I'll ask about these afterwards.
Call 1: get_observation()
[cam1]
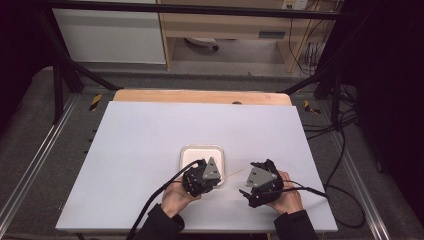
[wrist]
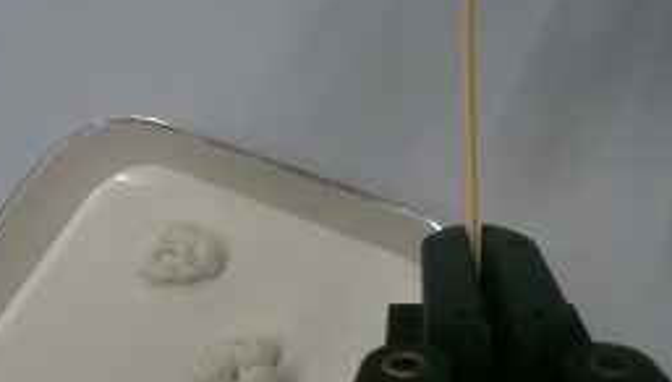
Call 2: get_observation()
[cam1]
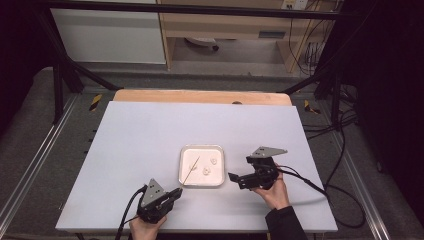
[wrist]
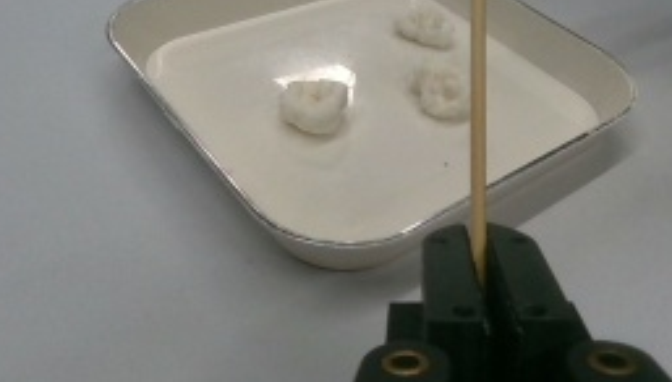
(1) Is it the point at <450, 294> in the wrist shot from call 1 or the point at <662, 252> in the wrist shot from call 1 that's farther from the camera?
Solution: The point at <662, 252> in the wrist shot from call 1.
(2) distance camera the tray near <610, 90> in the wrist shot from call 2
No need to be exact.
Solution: About 21 centimetres.
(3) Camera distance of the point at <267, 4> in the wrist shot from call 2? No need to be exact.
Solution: About 25 centimetres.
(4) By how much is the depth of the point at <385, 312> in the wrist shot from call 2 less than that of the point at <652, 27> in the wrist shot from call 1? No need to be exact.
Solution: 4 centimetres.
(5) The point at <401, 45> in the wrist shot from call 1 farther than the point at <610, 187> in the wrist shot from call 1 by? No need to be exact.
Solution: About 5 centimetres.
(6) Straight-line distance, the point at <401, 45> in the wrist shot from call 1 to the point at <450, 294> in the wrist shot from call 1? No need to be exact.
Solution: About 15 centimetres.
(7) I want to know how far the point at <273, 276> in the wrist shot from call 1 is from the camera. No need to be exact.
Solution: About 18 centimetres.
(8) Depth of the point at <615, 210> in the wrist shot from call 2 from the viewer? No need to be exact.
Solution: About 18 centimetres.
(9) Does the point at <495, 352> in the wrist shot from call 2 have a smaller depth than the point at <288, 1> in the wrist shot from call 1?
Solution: Yes.
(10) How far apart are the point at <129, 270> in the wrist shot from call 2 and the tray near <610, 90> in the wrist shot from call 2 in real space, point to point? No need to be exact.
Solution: About 18 centimetres.
